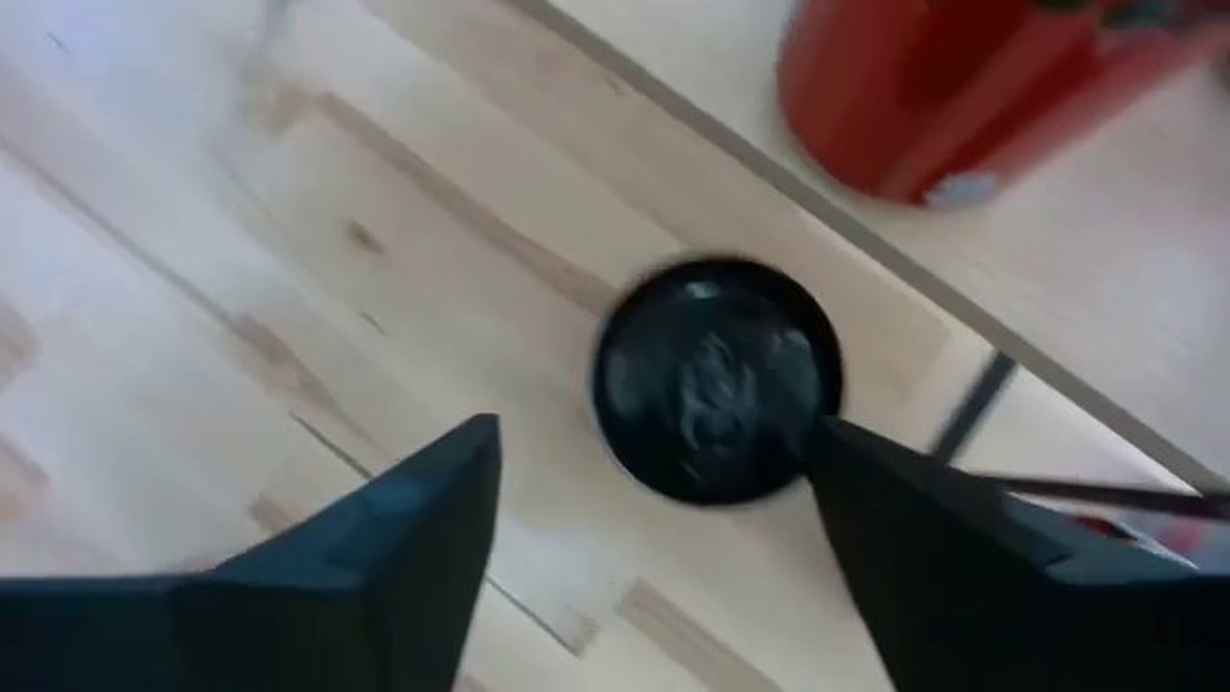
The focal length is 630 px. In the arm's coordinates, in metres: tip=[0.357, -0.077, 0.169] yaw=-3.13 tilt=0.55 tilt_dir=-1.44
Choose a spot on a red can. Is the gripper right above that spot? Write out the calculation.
Red can: pixel (936, 89)
Spot straight below the gripper: (669, 447)
Gap right in the picture ≈ 0.044 m
Gap up in the picture ≈ 0.057 m
Picture right, in the arm's axes = (cos(yaw), sin(yaw)) = (cos(-3.13), sin(-3.13)) = (-1.000, -0.012)
Picture up, in the arm's axes = (-sin(yaw), cos(yaw)) = (0.012, -1.000)
Move = gap right × picture right + gap up × picture up = 0.044 × (-1.000, -0.012) + 0.057 × (0.012, -1.000) = (-0.043, -0.058) m
New position = tip + move = (0.357, -0.077) + (-0.043, -0.058) = (0.314, -0.135) m
Length of the move = √((-0.043)² + (-0.058)²) = 0.072 m
Lined up (within 0.02 m)? 0.072 ≥ 0.02, so no
